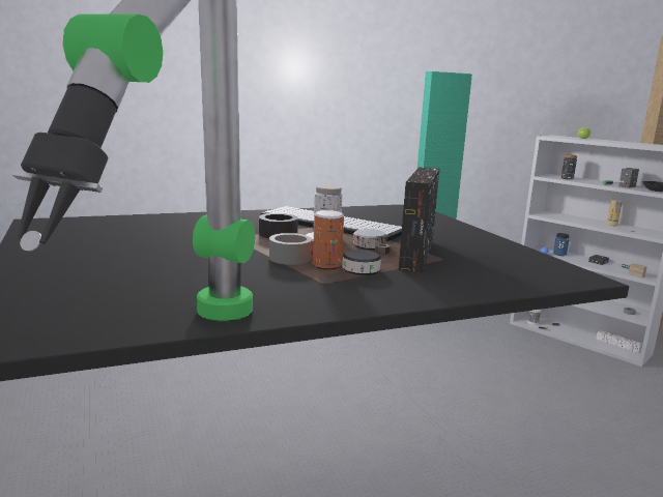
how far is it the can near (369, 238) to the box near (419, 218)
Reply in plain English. In the real scene, the can near (369, 238) and the box near (419, 218) are separated by 0.21 metres, point to point.
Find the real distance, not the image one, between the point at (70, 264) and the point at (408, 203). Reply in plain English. The point at (70, 264) and the point at (408, 203) are 0.74 metres apart.
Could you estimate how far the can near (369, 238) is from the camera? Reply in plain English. From the lens, the can near (369, 238) is about 1.40 metres away.
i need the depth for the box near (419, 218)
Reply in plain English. From the viewpoint of this photo, the box near (419, 218) is 1.23 metres away.
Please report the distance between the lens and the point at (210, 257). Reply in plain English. Measured from the camera, the point at (210, 257) is 0.94 metres away.
